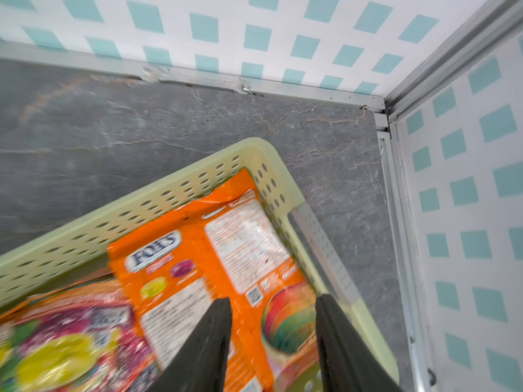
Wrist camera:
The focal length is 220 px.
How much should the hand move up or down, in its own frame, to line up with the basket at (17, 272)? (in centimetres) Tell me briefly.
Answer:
It's 2.1 cm down.
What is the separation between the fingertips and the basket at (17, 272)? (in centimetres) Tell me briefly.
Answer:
The basket sits 17.3 cm from the gripper's fingertips.
